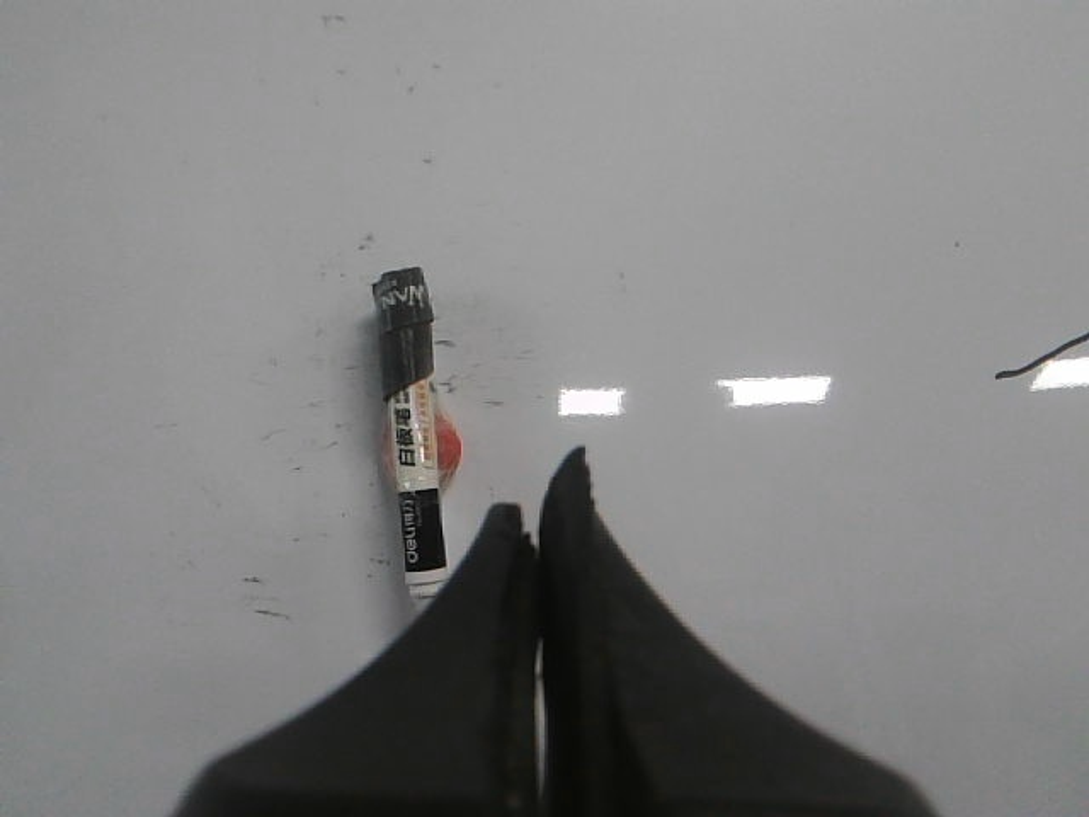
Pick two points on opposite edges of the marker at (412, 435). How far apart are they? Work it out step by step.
Real size ≈ 1.7 cm
Edge pixels: (389, 437), (436, 433)
Apparent size = √((436 − 389)² + (437 − 433)²) = 47 px
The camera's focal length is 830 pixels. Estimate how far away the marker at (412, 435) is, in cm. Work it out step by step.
Distance from the camera = focal length × real size ÷ apparent size = 830 × 1.7 ÷ 47 = 30.0 cm
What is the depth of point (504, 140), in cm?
34.4
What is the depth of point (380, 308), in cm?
30.5
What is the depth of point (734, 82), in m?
0.351
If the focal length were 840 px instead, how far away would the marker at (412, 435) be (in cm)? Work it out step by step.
Distance from the camera = focal length × real size ÷ apparent size = 840 × 1.7 ÷ 47 = 30.4 cm
